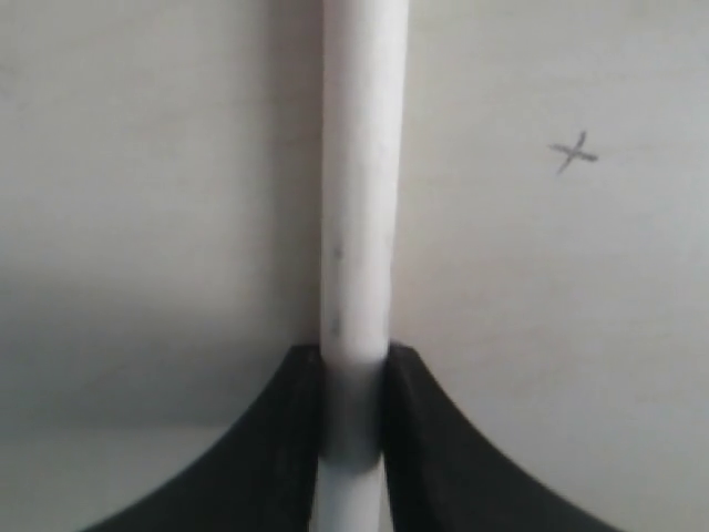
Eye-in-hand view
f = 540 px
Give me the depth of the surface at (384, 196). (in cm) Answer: About 9.7 cm
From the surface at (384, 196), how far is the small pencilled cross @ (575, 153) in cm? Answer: About 3.8 cm
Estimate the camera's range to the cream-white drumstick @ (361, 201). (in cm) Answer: About 9.6 cm
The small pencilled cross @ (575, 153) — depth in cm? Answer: About 10.3 cm
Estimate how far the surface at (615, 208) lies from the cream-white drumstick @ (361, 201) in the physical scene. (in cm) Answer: About 5.1 cm
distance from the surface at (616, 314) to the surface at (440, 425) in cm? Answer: About 5.4 cm
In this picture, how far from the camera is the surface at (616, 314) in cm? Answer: About 11.6 cm
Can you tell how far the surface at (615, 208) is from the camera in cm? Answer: About 10.8 cm
